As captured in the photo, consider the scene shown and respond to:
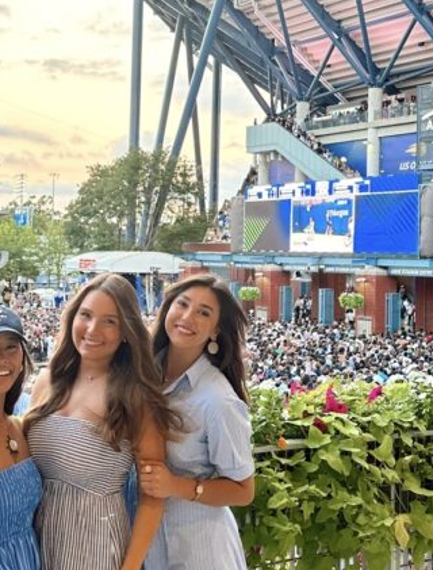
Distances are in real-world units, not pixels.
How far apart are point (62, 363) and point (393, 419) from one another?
4.66ft

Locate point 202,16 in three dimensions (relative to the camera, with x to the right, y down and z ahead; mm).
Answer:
(-710, -13445, 42852)

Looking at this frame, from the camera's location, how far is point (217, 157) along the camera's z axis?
173 ft

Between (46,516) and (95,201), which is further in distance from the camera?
(95,201)

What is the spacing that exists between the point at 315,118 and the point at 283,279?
7.78 metres

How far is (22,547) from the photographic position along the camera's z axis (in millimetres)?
2153

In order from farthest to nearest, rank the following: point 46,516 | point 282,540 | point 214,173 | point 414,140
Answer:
point 214,173 > point 414,140 > point 282,540 > point 46,516

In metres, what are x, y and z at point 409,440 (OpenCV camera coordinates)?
(0.71, 0.56, 3.25)

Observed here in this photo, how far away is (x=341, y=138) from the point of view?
1490 inches

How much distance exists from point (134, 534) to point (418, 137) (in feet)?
95.7

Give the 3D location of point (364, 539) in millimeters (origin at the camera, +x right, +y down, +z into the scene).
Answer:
(500, 854, 3025)

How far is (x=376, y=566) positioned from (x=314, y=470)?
0.41m

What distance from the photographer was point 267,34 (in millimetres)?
41370

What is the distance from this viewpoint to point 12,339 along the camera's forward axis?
2.10 meters

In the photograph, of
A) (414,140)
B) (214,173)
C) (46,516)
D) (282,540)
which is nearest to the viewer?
(46,516)

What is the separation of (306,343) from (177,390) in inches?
883

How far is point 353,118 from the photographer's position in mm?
37383

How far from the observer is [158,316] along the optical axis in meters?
2.57

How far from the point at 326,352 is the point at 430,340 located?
7418 millimetres

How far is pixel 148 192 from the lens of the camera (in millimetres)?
39286

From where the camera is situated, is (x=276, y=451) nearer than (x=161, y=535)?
No

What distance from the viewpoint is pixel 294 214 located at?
34.9 meters

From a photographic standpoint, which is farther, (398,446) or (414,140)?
(414,140)
